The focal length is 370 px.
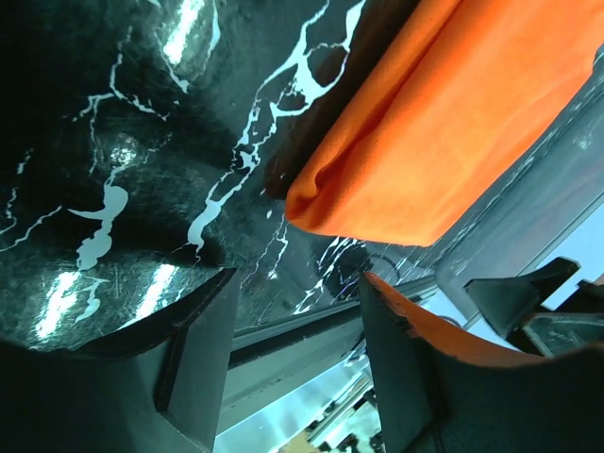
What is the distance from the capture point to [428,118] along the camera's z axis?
0.133 metres

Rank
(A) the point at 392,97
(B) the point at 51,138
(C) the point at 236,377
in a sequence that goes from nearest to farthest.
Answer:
(B) the point at 51,138, (A) the point at 392,97, (C) the point at 236,377

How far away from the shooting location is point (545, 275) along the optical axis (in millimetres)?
352

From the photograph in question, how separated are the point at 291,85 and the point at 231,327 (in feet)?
0.281

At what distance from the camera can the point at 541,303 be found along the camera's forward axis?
1.121 feet

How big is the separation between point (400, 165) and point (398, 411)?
0.092 m

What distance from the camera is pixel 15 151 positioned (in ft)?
0.230

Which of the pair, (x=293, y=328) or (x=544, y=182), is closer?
(x=293, y=328)

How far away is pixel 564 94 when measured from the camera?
241mm

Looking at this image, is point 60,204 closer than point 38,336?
Yes

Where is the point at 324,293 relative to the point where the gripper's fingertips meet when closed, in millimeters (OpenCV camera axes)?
(17, 27, 119)

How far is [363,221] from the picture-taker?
16.6 centimetres

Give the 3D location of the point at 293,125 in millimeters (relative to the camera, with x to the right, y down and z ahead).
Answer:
(-3, -34, 119)

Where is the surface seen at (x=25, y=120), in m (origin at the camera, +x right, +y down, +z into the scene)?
(-0.052, -0.020, 0.068)

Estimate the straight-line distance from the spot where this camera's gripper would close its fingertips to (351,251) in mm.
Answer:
101

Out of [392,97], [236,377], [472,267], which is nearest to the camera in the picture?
[392,97]

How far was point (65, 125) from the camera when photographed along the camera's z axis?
0.239 feet

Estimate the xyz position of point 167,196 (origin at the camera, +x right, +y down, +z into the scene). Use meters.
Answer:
(-0.039, -0.009, 0.104)

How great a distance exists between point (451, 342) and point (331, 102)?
0.084 metres

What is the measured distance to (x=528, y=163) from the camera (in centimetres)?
48.7

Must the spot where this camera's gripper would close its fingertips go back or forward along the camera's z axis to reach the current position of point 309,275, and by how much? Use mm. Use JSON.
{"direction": "forward", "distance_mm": 74}

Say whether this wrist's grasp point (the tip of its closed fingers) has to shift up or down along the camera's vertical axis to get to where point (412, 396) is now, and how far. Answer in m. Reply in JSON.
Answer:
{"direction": "down", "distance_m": 0.017}

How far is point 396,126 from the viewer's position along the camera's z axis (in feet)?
0.405

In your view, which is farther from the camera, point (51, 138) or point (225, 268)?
point (225, 268)

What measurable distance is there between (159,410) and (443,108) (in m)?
0.130

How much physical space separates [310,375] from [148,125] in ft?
1.376

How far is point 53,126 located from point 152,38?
0.026 metres
